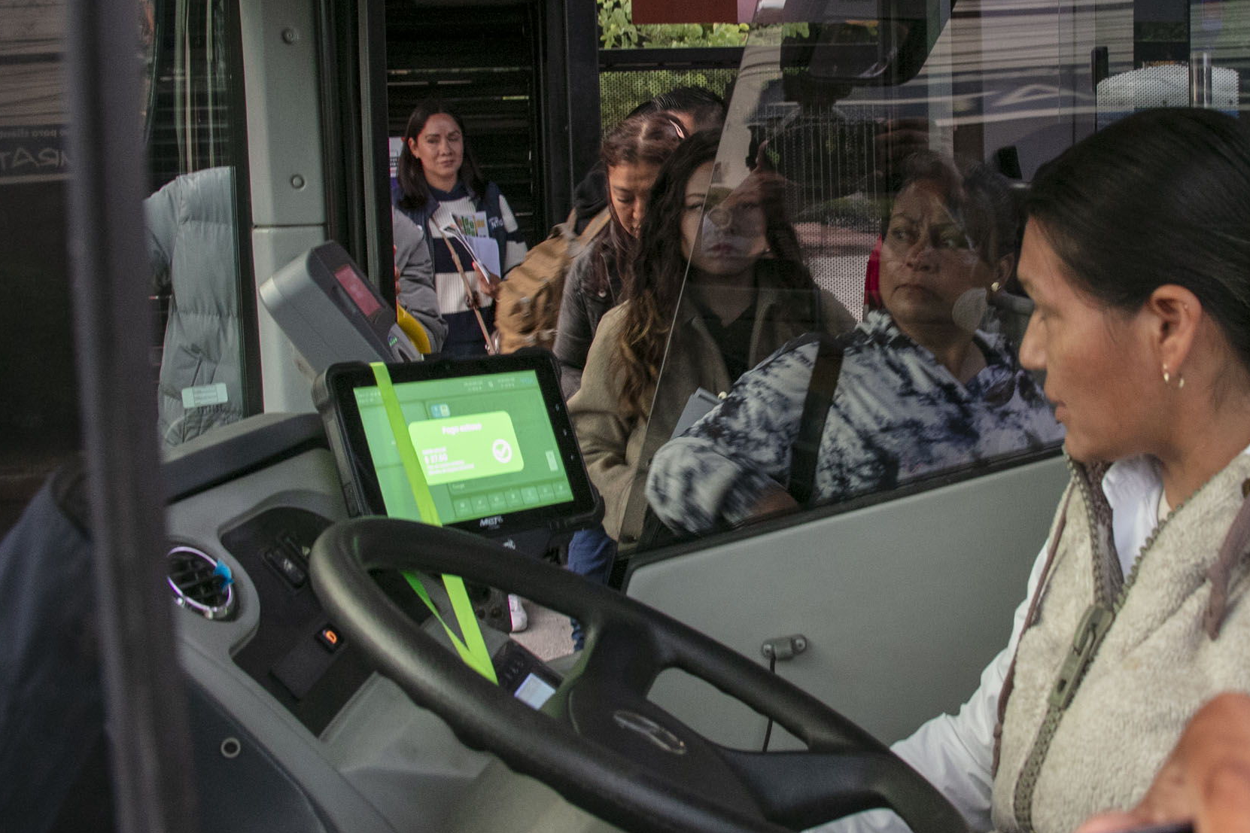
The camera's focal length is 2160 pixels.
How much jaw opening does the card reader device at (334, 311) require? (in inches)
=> ~4.0 in.
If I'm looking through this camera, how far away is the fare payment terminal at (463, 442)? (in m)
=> ~1.895 m.
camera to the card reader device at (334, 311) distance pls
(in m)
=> ~2.097 m.
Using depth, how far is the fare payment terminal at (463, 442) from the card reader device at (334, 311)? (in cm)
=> ~28.2 cm.
